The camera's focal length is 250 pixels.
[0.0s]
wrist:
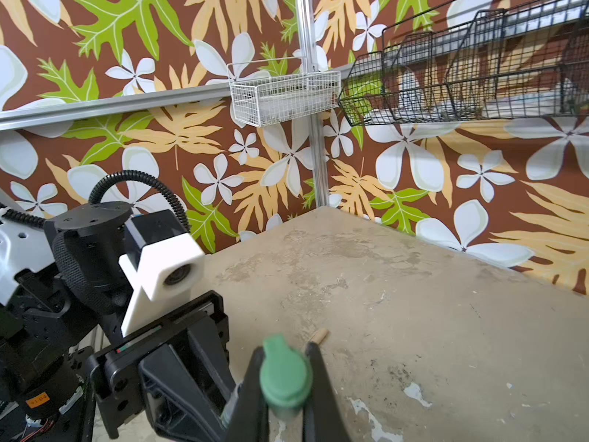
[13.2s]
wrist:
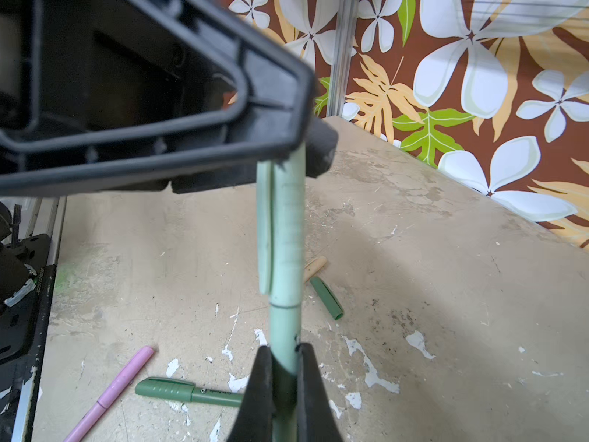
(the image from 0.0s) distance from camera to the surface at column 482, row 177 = 520mm.
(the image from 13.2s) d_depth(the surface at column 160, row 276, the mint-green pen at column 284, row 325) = 257mm.
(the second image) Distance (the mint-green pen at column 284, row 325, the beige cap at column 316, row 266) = 268mm.
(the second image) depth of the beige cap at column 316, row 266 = 348mm.
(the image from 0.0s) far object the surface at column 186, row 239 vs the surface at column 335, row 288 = The surface at column 335, row 288.
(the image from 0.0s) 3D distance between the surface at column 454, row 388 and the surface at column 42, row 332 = 460mm.
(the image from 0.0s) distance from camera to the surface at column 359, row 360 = 373mm.
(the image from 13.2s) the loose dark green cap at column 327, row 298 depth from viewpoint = 314mm.
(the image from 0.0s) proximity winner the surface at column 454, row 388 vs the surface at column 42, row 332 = The surface at column 42, row 332.
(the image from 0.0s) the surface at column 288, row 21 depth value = 724mm.
